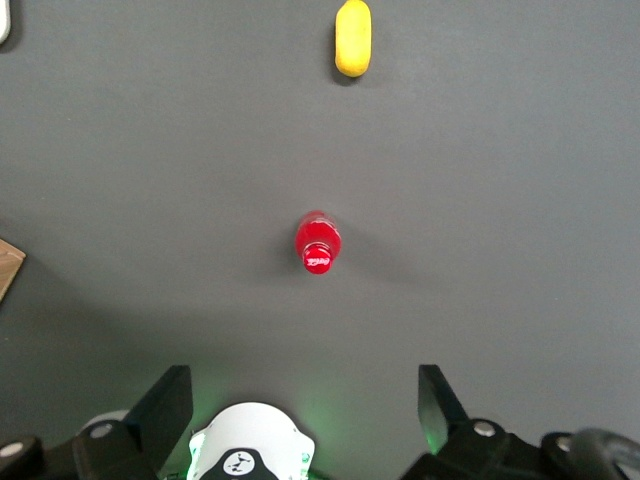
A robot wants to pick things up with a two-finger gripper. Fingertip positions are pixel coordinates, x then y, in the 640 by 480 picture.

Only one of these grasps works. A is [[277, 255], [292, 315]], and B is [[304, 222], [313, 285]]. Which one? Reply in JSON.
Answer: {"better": "B", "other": "misses"}

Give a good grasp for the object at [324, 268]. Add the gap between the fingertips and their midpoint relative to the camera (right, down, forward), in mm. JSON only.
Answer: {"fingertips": [[301, 224], [341, 273]], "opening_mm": 64, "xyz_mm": [-3, 9, 385]}

